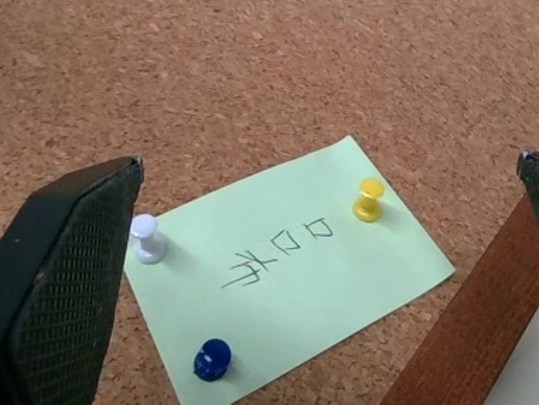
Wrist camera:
- If the image were flipped so that up becomes down, which side of the note at <292, 272> would the blue pin at <211, 360> be on, left or right?
- left
- If a bug swapped left and right in a detector, which object would it wrongly call the right one, the blue pin at <211, 360> or the note at <292, 272>?
- the blue pin
- If the picture loses rows of pixels from its bottom, does the note at <292, 272> outlast the yellow pin at <369, 197>?
- no
- Which direction, right or left, would a camera pan that heads toward the white pin at <147, 240>?
- left
- Moving the yellow pin at <369, 197> away from the photo's centre by pushing: which side is the pusher on, right or left?
- left
- A tight bounding box around the yellow pin at <369, 197> must grow to also include the white pin at <147, 240>. Which side edge has to be pushed outward, the left or right one?
- left
